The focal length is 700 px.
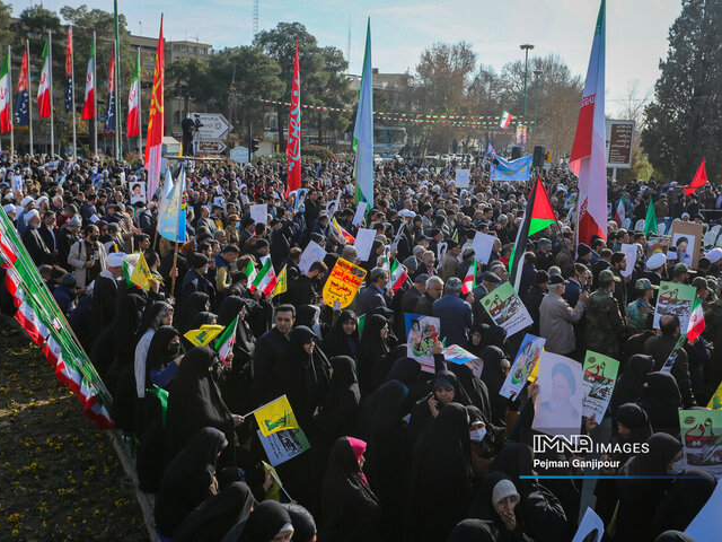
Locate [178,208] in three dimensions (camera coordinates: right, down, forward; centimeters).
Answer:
(-237, -82, 914)

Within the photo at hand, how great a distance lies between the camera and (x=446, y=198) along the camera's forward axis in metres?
20.9

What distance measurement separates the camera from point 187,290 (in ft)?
26.8

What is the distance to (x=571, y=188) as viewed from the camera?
29.9 m

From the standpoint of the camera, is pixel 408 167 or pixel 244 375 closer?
pixel 244 375

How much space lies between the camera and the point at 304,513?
12.6 ft

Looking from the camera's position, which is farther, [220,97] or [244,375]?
[220,97]

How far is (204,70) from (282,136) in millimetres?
8586

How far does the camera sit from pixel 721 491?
360 cm

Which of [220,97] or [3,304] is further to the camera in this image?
[220,97]

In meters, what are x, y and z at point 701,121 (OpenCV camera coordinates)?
(18.06, -7.94, 37.58)

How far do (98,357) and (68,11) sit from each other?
50271 millimetres

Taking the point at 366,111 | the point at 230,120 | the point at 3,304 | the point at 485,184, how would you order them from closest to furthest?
the point at 3,304 → the point at 366,111 → the point at 485,184 → the point at 230,120

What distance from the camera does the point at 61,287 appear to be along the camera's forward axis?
862 cm

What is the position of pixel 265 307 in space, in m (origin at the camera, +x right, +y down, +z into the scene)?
(-1.13, 0.44, 8.36)

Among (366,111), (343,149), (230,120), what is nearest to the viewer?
(366,111)

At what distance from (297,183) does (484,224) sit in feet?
20.5

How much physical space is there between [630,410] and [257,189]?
57.0ft

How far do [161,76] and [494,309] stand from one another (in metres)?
10.9

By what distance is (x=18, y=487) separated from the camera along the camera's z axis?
6597 mm

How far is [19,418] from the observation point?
8050 mm

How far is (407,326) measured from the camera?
6.42 meters

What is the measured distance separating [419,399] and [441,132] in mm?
65588
